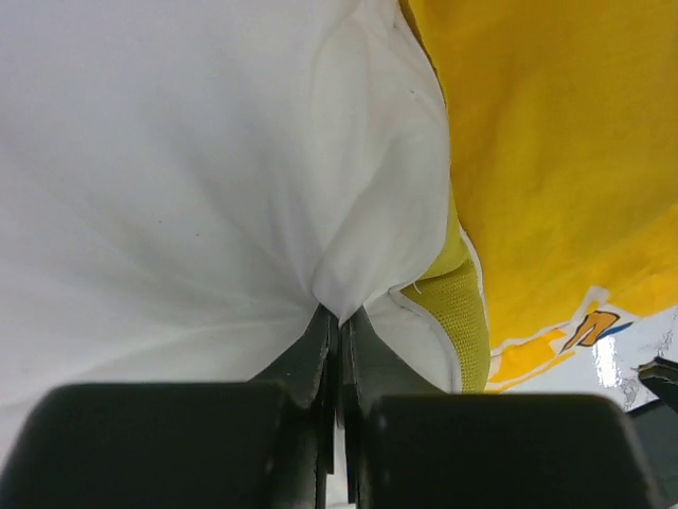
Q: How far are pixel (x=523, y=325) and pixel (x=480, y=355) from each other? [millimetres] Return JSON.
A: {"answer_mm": 66}
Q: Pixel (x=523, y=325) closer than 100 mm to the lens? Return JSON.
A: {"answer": false}
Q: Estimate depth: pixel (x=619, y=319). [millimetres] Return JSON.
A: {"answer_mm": 247}
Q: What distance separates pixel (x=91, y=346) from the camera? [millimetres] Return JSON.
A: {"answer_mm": 183}
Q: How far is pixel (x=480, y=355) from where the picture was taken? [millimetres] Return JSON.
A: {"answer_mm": 164}
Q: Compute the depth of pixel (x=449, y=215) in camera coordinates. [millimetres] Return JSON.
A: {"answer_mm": 146}
